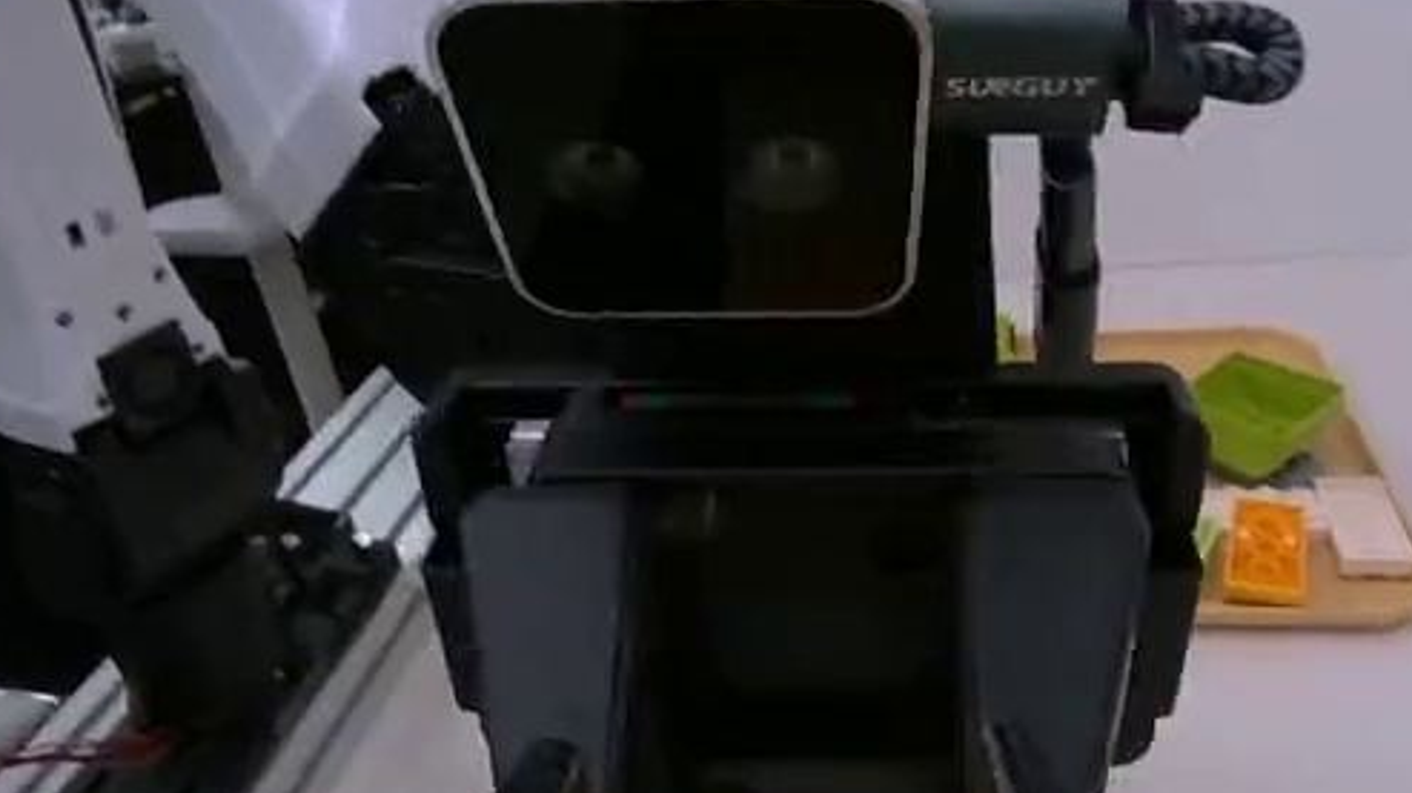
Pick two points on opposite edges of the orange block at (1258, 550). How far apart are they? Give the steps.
Actual size ≈ 3.3 cm
Endpoints: (1226, 548), (1303, 554)
Size in the image = √((1303 − 1226)² + (554 − 548)²) = 77 px
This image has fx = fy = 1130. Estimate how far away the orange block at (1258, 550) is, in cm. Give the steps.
Distance from the camera = focal length × actual size / size in the image = 1130 × 3.3 / 77 = 48.4 cm
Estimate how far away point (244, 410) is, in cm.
41.4
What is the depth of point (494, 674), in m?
0.114
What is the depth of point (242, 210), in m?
1.200
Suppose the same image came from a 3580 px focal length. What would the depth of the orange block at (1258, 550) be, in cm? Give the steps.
Distance from the camera = focal length × actual size / size in the image = 3580 × 3.3 / 77 = 153.4 cm
